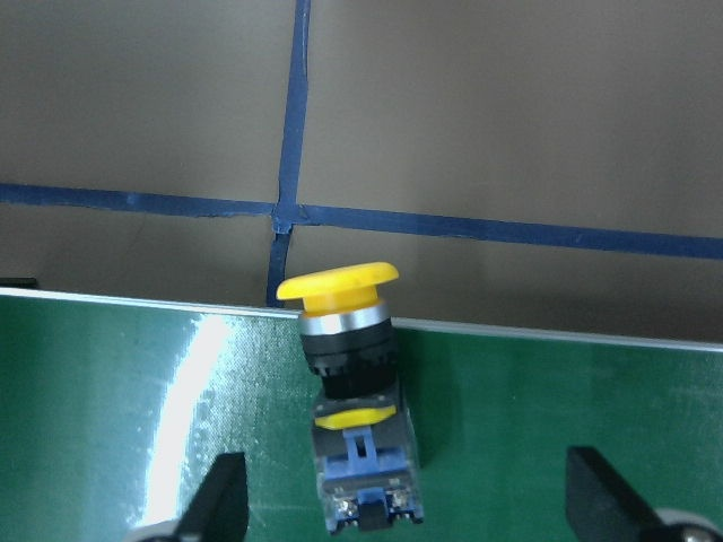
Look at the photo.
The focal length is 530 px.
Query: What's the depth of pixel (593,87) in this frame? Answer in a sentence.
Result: It's roughly 25.5 cm from the lens.
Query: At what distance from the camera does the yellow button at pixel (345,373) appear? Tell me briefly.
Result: Roughly 17.2 cm.
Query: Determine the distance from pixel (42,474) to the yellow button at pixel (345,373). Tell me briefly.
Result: Straight line: 12.4 cm.
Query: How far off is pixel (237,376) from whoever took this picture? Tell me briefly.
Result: Roughly 19.4 cm from the viewpoint.
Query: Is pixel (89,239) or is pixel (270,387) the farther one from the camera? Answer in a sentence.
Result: Pixel (89,239), it's more distant.
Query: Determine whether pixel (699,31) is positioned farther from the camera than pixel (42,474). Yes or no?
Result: Yes
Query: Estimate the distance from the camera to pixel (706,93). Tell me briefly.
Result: Close to 25.1 cm.
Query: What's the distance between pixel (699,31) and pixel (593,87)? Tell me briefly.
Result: Straight line: 5.8 cm.
